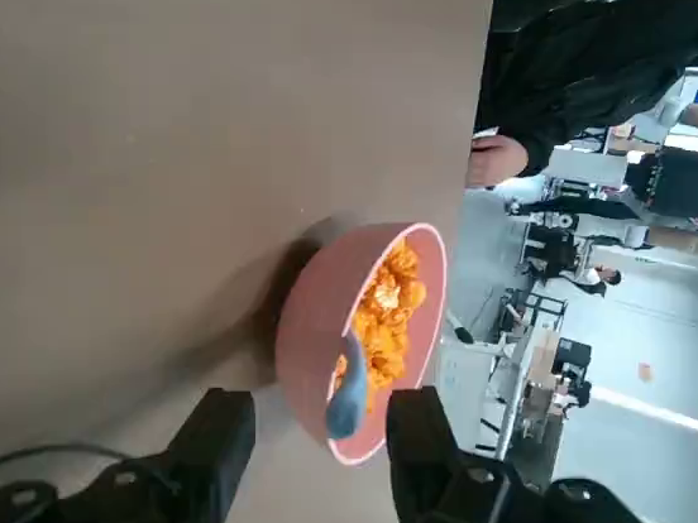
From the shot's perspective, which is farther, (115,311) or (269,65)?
(269,65)

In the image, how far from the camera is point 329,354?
8.34 inches

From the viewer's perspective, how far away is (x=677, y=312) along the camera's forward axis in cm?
705.8

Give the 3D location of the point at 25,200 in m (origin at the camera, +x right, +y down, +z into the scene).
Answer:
(-0.089, -0.017, 0.135)

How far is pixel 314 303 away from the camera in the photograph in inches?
8.94

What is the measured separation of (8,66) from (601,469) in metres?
6.106

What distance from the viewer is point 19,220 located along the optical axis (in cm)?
13.5

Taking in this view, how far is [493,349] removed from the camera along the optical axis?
7.507 feet

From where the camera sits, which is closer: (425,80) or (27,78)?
(27,78)

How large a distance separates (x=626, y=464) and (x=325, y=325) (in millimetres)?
6105

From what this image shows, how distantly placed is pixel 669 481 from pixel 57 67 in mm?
6299

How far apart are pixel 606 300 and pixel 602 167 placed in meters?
6.250

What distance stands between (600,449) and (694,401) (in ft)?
4.980

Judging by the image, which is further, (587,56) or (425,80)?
(587,56)

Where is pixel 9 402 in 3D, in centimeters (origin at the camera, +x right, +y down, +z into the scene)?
(-10.1, 4.2, 14.6)

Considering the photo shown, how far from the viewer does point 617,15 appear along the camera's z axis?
0.809 metres

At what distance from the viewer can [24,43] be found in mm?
124

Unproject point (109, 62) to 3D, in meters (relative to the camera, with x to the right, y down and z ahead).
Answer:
(-0.072, -0.060, 0.146)

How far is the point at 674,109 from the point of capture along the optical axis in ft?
5.660

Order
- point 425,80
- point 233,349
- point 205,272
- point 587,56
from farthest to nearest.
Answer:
point 587,56 → point 425,80 → point 233,349 → point 205,272

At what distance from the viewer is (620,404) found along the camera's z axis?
18.920ft

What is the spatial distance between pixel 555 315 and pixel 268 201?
668.9 centimetres

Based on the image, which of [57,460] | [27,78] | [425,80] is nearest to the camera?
[27,78]
